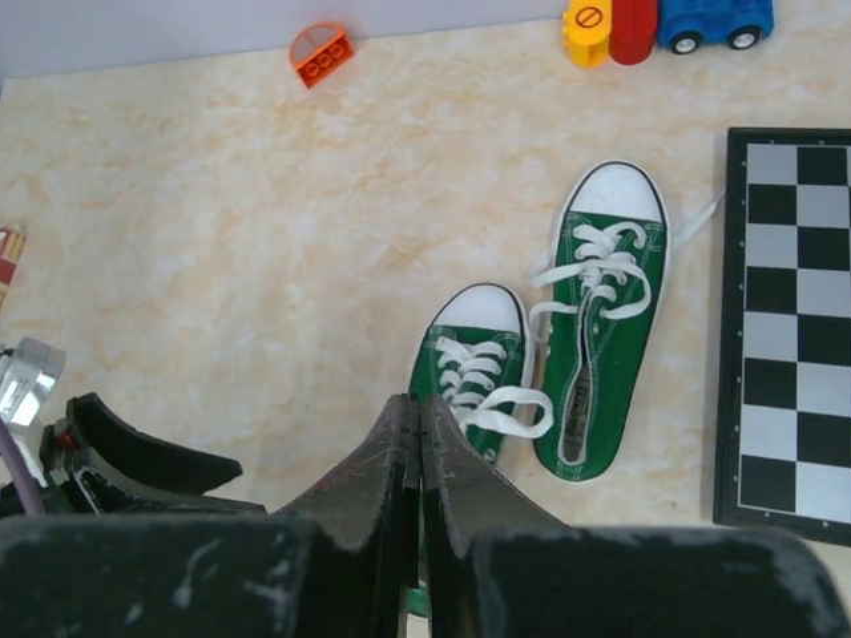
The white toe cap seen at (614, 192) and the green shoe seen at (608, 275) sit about 7.8 centimeters from each other.
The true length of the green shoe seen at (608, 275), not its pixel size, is 24.9 centimeters.
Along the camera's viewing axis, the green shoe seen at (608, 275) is 42.6 centimeters out.
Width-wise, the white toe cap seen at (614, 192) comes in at 6.1 centimeters.
